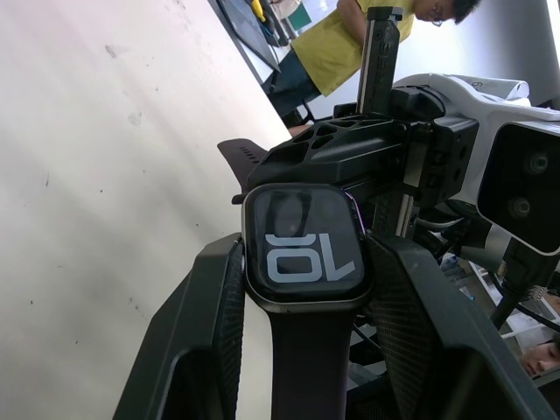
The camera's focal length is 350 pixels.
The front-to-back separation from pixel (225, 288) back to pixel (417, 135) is 0.08 meters.
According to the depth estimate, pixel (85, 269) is 0.16 meters from the camera.
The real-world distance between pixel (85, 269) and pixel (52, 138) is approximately 0.07 meters.
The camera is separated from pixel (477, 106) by 0.15 meters.
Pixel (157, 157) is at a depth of 0.25 meters.
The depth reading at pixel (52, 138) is 0.18 meters.
